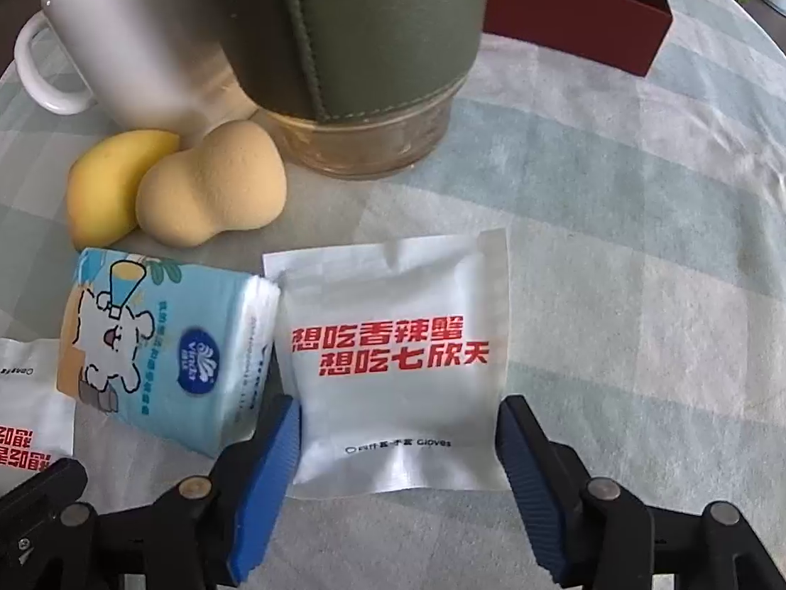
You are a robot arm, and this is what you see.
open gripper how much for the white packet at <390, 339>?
2.6 in
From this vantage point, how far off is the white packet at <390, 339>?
4.9 in
